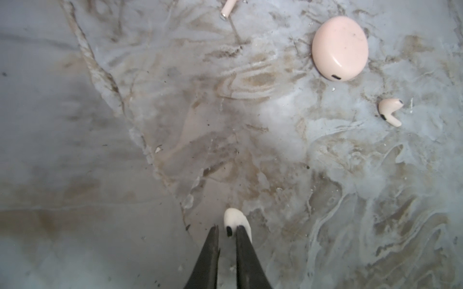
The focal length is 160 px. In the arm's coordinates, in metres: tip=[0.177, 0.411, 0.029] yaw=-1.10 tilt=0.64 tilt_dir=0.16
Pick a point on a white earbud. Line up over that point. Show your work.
White earbud: pixel (389, 104)
Where the gripper would land: (222, 228)
Error right in the image ≈ 0.159 m
Error up in the image ≈ 0.091 m
Image right, in the arm's axes = (cos(yaw), sin(yaw)) = (cos(-1.10), sin(-1.10)) = (0.454, -0.891)
Image up, in the arm's axes = (-sin(yaw), cos(yaw)) = (0.891, 0.454)
Move = error right × image right + error up × image up = 0.159 × (0.454, -0.891) + 0.091 × (0.891, 0.454) = (0.153, -0.100) m
Target = tip + move = (0.177, 0.411) + (0.153, -0.100) = (0.330, 0.311) m
Length of the move = √(0.153² + (-0.100)²) = 0.183 m
Lined up before moving (within 0.02 m)? 0.183 ≥ 0.02, so no
